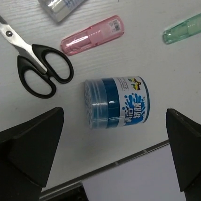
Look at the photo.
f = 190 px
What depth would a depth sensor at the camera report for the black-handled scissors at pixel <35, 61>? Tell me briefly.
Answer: Maybe 8.9 inches.
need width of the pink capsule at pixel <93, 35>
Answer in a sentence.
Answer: I'd put it at 1.0 inches.
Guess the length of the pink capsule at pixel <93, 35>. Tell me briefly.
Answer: Roughly 3.4 inches.
